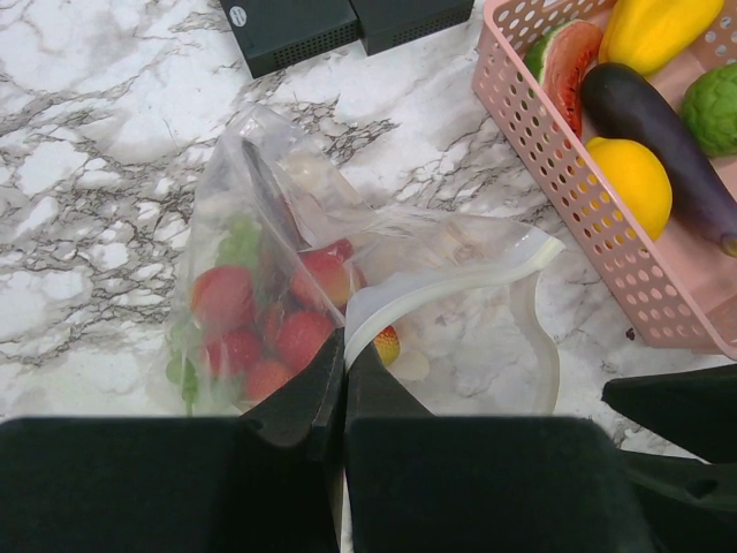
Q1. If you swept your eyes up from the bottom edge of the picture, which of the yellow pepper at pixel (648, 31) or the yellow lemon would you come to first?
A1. The yellow lemon.

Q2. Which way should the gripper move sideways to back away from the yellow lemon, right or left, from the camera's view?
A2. Left.

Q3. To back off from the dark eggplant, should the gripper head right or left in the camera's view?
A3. Left.

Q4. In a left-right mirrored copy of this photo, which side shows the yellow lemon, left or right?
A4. Left.

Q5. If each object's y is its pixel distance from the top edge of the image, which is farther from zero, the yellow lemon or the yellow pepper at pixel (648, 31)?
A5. The yellow lemon.

